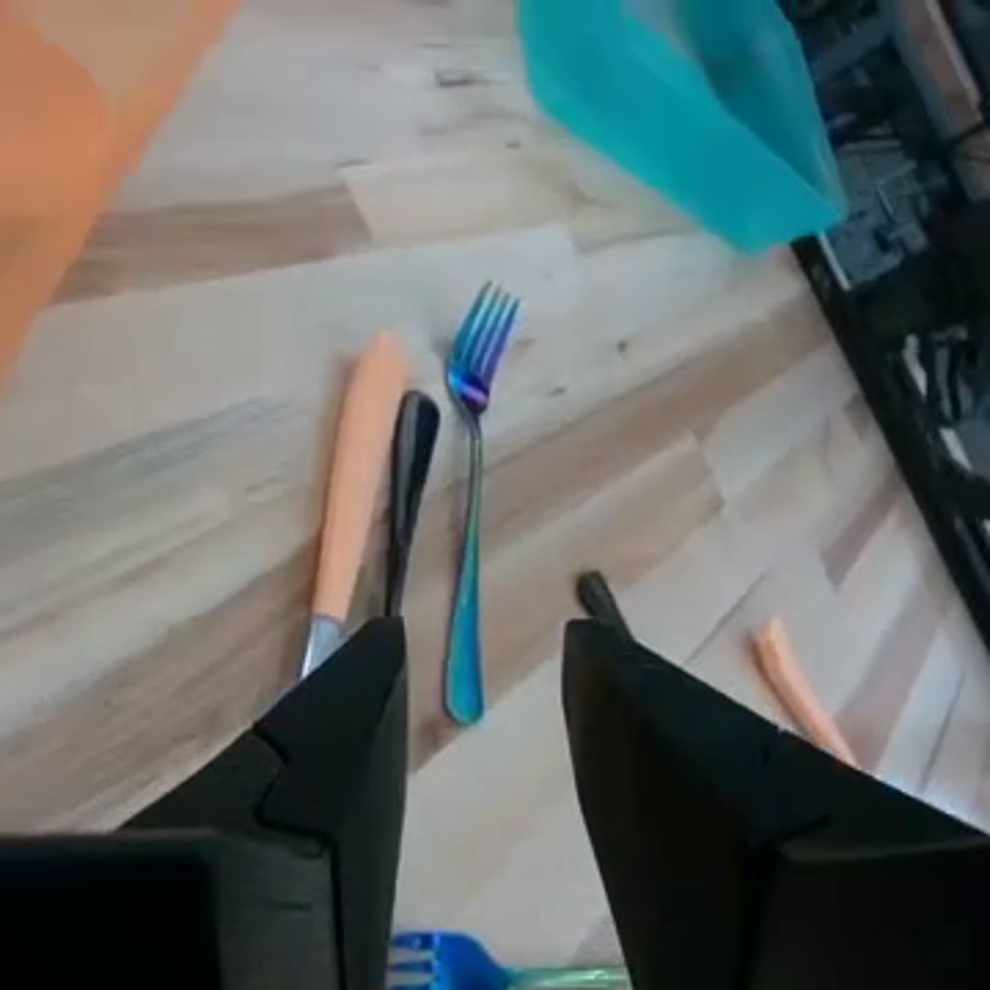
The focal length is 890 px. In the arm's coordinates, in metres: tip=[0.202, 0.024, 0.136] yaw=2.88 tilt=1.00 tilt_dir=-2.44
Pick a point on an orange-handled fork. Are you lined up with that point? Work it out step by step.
Orange-handled fork: at (347, 501)
Going straight down, the gripper lands at: (40, 773)
Offset right in the image: about 0.084 m
Offset up in the image: about 0.093 m
Image right, in the arm's axes = (cos(yaw), sin(yaw)) = (cos(2.88), sin(2.88)) = (-0.966, 0.259)
Image up, in the arm's axes = (-sin(yaw), cos(yaw)) = (-0.259, -0.966)
Move = offset right * image right + offset up * image up = 0.084 * (-0.966, 0.259) + 0.093 * (-0.259, -0.966) = (-0.105, -0.068) m
Goal = tip + move = (0.202, 0.024) + (-0.105, -0.068) = (0.097, -0.044) m
Distance to move = sqrt((-0.105)^2 + (-0.068)^2) = 0.125 m
Lined up (within 0.02 m)? 0.125 >= 0.02, so no
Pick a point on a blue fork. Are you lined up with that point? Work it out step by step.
Blue fork: at (471, 479)
Going straight down, the gripper lands at: (40, 773)
Offset right in the image: about 0.149 m
Offset up in the image: about 0.123 m
Image right, in the arm's axes = (cos(yaw), sin(yaw)) = (cos(2.88), sin(2.88)) = (-0.966, 0.259)
Image up, in the arm's axes = (-sin(yaw), cos(yaw)) = (-0.259, -0.966)
Move = offset right * image right + offset up * image up = 0.149 * (-0.966, 0.259) + 0.123 * (-0.259, -0.966) = (-0.176, -0.080) m
Goal = tip + move = (0.202, 0.024) + (-0.176, -0.080) = (0.026, -0.056) m
Distance to move = sqrt((-0.176)^2 + (-0.080)^2) = 0.193 m
Lined up (within 0.02 m)? 0.193 >= 0.02, so no
